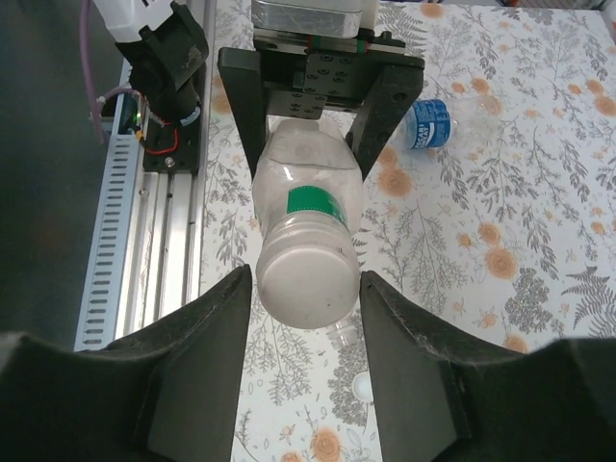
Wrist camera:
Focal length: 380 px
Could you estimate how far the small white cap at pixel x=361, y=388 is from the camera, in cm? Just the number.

41.3

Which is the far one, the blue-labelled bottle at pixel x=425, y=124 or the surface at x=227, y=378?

blue-labelled bottle at pixel x=425, y=124

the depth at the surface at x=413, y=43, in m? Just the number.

0.629

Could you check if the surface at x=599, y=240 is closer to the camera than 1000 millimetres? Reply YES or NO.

YES.

